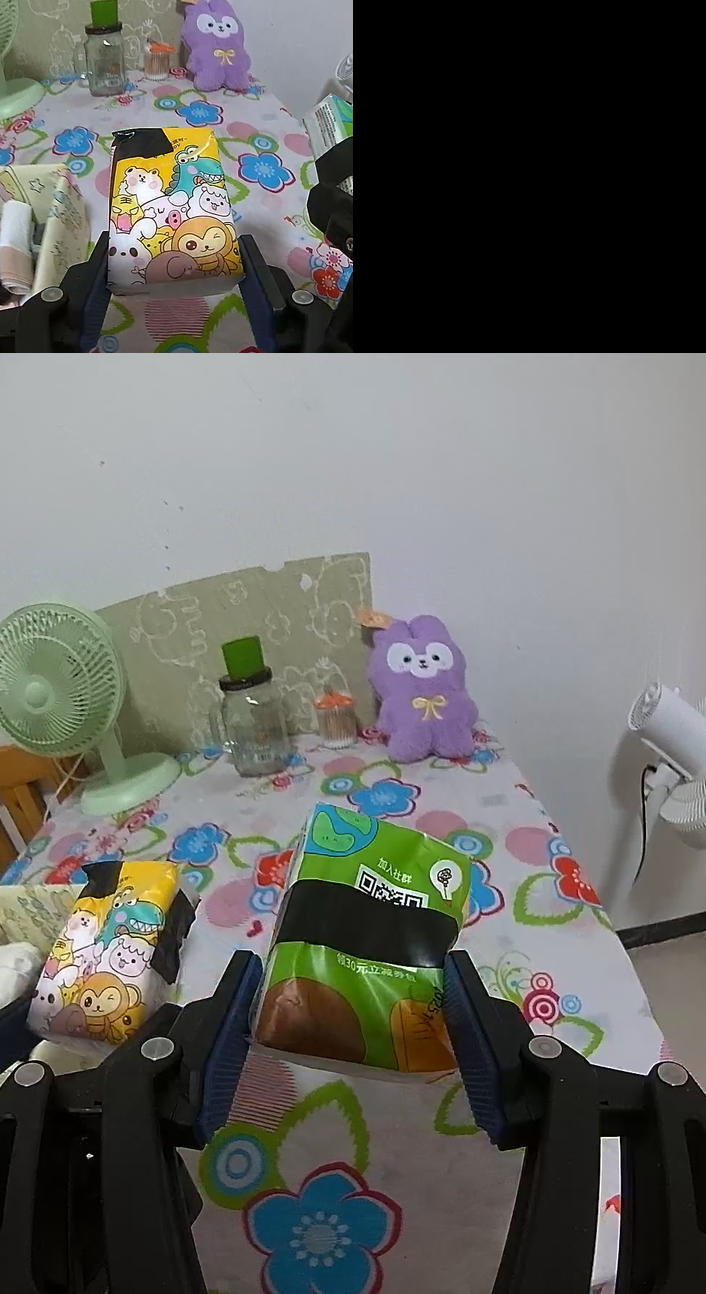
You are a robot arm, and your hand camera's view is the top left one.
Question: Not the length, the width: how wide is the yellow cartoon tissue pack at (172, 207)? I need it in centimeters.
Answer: about 4.7 cm

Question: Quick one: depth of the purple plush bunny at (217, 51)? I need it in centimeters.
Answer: about 55.7 cm

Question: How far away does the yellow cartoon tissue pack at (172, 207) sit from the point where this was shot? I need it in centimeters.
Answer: about 11.1 cm

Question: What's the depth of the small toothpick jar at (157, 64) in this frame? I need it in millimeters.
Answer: about 606 mm

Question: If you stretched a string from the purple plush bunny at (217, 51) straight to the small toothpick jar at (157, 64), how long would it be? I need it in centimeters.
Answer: about 13.2 cm

